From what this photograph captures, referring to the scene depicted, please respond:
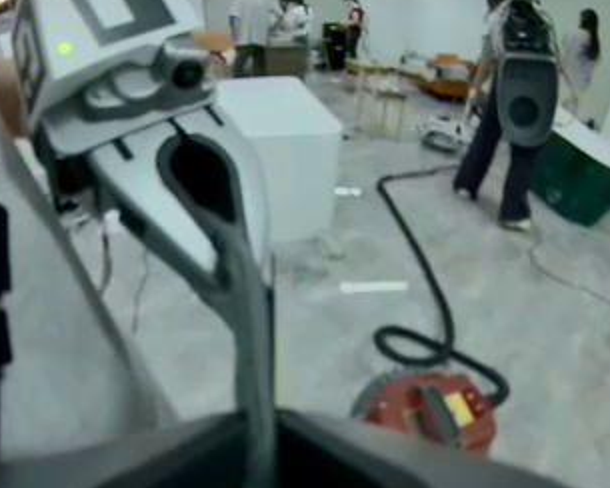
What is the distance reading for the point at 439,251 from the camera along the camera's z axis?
1580mm

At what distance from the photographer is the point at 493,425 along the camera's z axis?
502 mm

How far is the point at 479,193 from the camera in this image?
211.7 cm

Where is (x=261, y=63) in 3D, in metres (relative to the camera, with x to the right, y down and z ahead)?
(-0.480, -2.175, 3.313)

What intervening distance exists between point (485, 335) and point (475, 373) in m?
0.270

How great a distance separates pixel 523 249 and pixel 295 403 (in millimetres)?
1586

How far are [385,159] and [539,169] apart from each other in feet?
4.037

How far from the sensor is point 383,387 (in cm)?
60.8

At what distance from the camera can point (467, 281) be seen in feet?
4.629

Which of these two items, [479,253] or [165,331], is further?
[479,253]

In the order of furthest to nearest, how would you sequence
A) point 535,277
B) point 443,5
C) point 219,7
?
point 219,7 > point 443,5 > point 535,277

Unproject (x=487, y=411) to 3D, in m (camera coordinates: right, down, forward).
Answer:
(0.378, 0.329, 0.522)

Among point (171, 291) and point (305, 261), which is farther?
point (305, 261)

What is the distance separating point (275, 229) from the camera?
4.972 feet

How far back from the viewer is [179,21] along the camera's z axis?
138 millimetres

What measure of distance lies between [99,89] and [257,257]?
0.123 metres

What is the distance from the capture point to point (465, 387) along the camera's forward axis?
0.565 metres

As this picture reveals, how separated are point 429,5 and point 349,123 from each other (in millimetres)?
3706

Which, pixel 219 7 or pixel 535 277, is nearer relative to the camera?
pixel 535 277

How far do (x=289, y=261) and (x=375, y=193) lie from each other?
88.8 centimetres

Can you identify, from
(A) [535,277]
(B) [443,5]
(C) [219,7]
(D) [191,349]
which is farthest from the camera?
(C) [219,7]

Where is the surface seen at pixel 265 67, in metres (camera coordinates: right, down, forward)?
(-0.429, -2.098, 3.286)

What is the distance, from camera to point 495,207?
6.485ft
